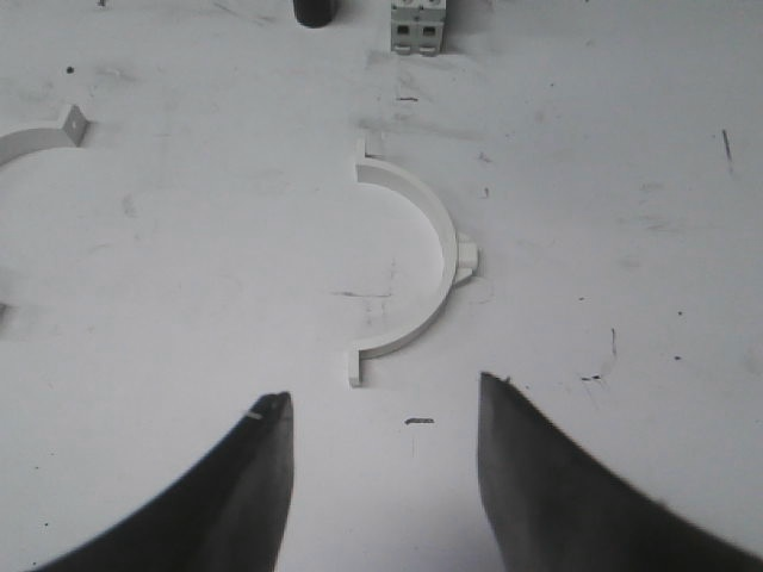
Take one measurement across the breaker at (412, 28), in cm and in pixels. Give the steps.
Real span: about 3.4 cm
Endpoints: (391, 28), (442, 28)
Span in the image = 442 - 391 = 51 px
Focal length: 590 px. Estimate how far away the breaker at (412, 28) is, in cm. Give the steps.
Distance from the camera = focal length * real span / span in the image = 590 * 3.4 / 51 = 39.3 cm
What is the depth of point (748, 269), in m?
0.353
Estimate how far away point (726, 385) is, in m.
0.326
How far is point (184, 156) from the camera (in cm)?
38.4
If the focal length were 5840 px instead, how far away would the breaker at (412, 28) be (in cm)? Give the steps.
Distance from the camera = focal length * real span / span in the image = 5840 * 3.4 / 51 = 389.3 cm
